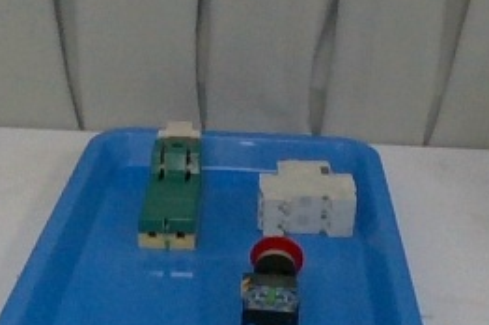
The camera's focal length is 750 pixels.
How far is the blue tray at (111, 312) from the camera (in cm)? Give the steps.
True size ≈ 26.1 cm
Edge pixels: (32, 252), (408, 274)
Size in pixels = √((408 − 32)² + (274 − 252)²) = 377 px
Distance = focal length × true size / size in pixels = 750 × 26.1 / 377 = 51.9 cm
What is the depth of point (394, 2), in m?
0.648
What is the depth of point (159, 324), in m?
0.507
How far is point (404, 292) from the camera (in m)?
0.501
